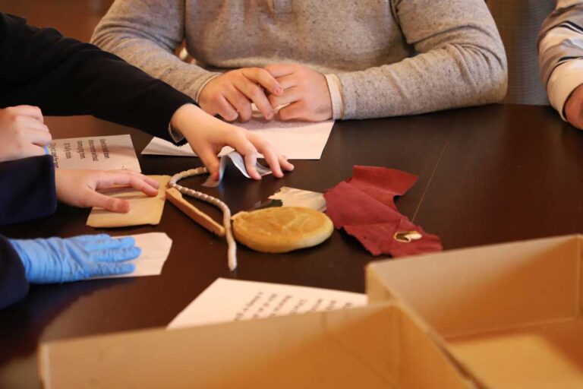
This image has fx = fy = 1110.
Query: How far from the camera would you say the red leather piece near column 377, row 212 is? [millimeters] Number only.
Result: 1463
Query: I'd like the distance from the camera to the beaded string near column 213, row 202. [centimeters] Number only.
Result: 152.6
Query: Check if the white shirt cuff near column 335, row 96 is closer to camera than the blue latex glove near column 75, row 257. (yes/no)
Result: no
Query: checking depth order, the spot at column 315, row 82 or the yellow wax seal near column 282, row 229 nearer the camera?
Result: yellow wax seal near column 282, row 229
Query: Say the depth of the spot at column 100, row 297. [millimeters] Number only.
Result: 1294
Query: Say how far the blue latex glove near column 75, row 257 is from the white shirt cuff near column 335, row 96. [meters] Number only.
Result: 0.717
